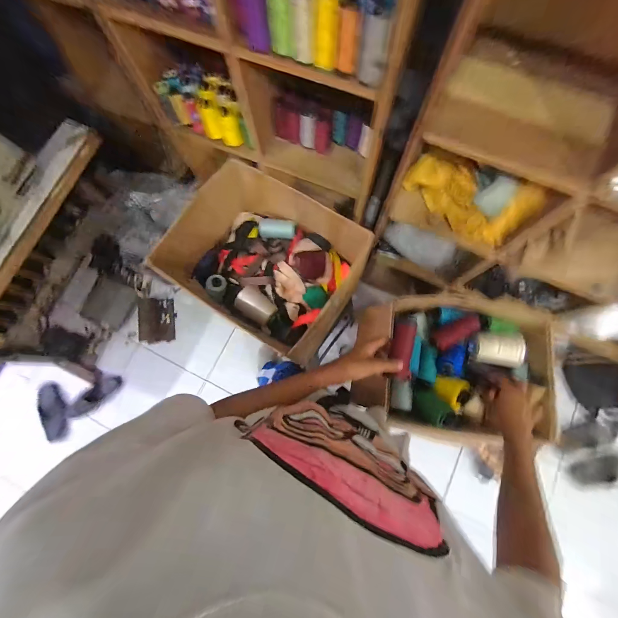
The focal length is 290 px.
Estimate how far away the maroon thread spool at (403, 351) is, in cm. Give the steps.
Edge pixels: (408, 315), (399, 378)
Physical size ≈ 12.0 cm
Size in pixels = √((408 − 399)² + (378 − 315)²) = 64 px
Depth = focal length × physical size / size in pixels = 290 × 12.0 / 64 = 54.4 cm
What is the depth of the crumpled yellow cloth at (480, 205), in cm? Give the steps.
Edge pixels: (406, 174), (529, 218)
Physical size ≈ 35.1 cm
Size in pixels = √((529 − 406)² + (218 − 174)²) = 131 px
Depth = focal length × physical size / size in pixels = 290 × 35.1 / 131 = 77.7 cm
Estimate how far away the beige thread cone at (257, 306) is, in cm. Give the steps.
Edge pixels: (238, 292), (270, 317)
Physical size ≈ 11.5 cm
Size in pixels = √((270 − 238)² + (317 − 292)²) = 41 px
Depth = focal length × physical size / size in pixels = 290 × 11.5 / 41 = 81.3 cm
